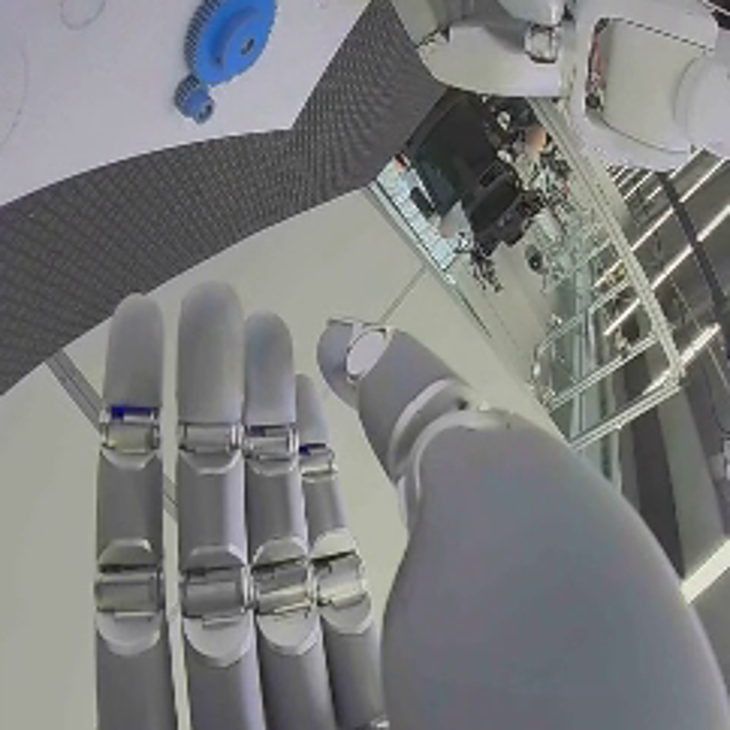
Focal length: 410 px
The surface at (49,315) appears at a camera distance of 25.6 centimeters.
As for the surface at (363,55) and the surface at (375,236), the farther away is the surface at (375,236).
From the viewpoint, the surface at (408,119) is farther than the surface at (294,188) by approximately 13.5 centimeters.
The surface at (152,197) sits 28.7 centimeters from the camera.
